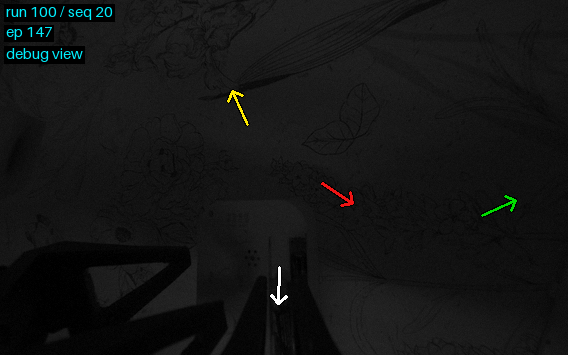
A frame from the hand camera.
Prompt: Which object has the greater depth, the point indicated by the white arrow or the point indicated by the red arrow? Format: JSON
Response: {"estimate": "point indicated by the red arrow"}

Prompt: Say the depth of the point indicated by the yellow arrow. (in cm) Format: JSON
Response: {"estimate_cm": 19.4}

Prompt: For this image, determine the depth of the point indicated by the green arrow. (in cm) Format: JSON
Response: {"estimate_cm": 12.7}

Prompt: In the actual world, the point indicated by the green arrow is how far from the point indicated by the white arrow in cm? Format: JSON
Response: {"estimate_cm": 16.0}

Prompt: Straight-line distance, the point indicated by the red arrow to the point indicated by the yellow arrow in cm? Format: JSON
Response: {"estimate_cm": 14.6}

